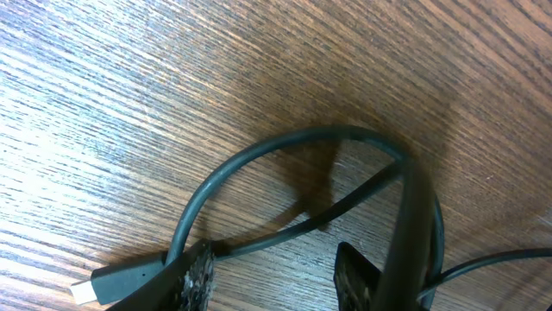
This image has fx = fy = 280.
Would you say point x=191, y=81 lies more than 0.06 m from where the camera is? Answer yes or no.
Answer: yes
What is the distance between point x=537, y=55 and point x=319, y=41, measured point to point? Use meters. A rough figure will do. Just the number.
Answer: 0.07
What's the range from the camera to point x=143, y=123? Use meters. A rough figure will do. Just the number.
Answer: 0.08
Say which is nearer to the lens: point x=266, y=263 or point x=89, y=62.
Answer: point x=89, y=62
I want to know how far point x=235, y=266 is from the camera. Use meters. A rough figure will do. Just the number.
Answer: 0.11
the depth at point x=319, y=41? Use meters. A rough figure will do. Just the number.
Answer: 0.08
